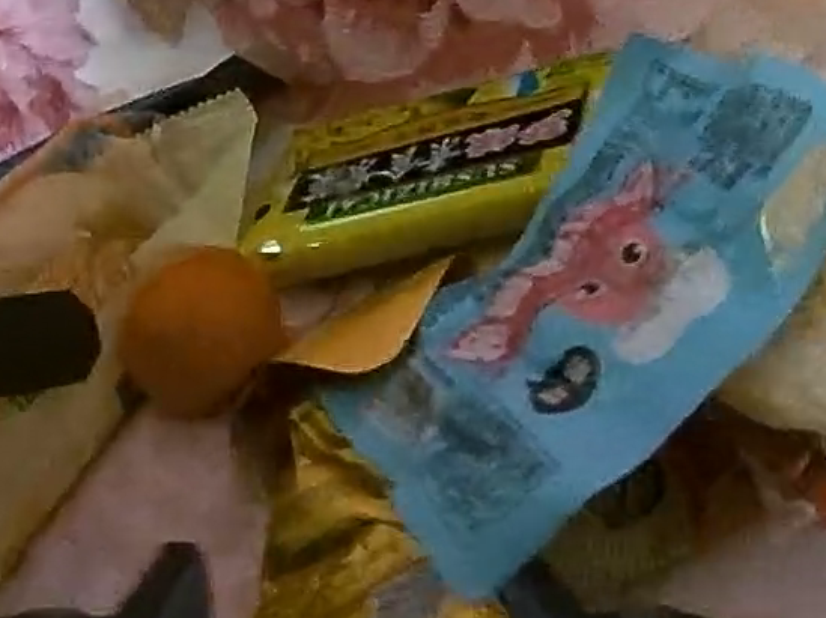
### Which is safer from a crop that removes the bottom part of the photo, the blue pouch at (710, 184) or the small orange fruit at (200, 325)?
the blue pouch

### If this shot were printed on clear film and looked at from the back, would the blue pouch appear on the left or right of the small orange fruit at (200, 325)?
left

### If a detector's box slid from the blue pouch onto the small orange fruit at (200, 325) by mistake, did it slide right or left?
left

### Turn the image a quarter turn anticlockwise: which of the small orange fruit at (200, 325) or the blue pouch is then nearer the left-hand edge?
the blue pouch

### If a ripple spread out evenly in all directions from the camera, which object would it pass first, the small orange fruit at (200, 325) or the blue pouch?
the blue pouch

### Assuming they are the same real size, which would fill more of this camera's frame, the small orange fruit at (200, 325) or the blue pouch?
the blue pouch

